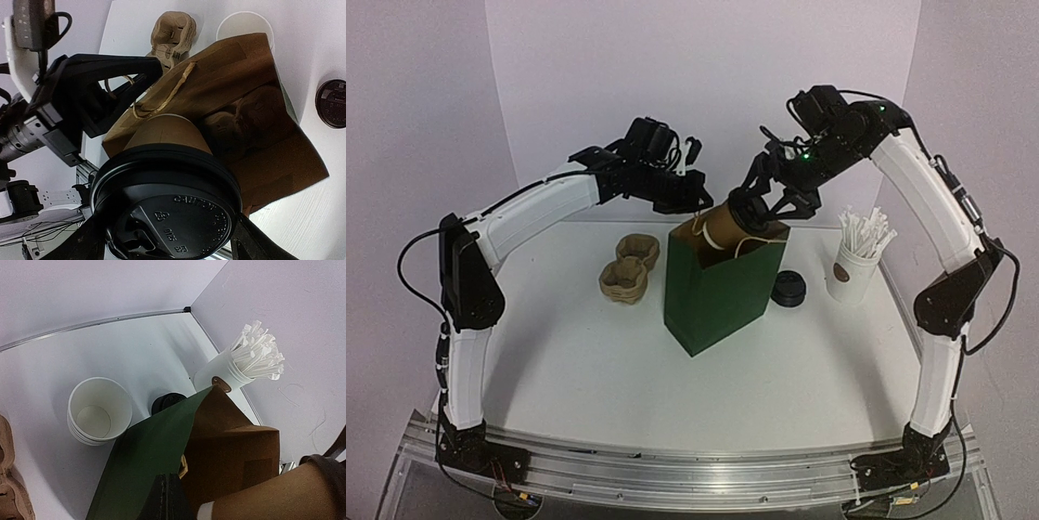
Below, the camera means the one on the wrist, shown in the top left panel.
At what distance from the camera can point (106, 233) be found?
0.083m

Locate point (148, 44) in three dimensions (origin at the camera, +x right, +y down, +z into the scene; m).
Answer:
(-0.062, -0.262, 0.526)

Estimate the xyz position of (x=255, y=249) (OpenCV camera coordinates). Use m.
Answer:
(0.036, 0.049, 0.060)

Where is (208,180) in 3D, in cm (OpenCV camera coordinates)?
(1.8, 2.2, 8.1)

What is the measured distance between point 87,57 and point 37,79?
4.7cm

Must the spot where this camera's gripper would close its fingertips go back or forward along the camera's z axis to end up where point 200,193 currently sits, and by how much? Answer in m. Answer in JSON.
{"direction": "back", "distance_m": 0.017}

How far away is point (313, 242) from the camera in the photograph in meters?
0.276

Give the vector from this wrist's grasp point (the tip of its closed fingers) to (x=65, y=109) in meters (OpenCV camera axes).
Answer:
(-0.074, -0.067, 0.025)

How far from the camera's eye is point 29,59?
107 millimetres

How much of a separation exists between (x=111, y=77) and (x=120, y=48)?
54.7 cm

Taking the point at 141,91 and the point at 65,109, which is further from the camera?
the point at 141,91

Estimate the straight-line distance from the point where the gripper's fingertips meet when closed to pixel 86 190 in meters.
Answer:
0.623

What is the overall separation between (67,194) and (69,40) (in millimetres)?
551

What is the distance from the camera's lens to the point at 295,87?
0.309 meters

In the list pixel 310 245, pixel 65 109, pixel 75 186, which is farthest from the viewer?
pixel 75 186

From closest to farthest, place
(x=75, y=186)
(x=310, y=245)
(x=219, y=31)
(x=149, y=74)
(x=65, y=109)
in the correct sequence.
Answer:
1. (x=65, y=109)
2. (x=149, y=74)
3. (x=219, y=31)
4. (x=310, y=245)
5. (x=75, y=186)

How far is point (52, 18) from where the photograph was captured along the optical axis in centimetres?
10.2

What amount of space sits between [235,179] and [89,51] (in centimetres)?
76.2

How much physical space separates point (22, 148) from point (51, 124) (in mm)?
73

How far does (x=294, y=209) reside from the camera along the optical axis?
0.313 meters

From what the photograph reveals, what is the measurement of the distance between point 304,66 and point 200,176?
0.367m

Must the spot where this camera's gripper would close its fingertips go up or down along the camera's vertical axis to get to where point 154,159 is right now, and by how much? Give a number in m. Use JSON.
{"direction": "up", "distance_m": 0.039}

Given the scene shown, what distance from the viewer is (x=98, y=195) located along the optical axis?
0.276ft

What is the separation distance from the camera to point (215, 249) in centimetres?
8.9

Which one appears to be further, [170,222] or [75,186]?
[75,186]

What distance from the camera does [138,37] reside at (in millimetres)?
554

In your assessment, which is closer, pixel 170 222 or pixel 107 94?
pixel 170 222
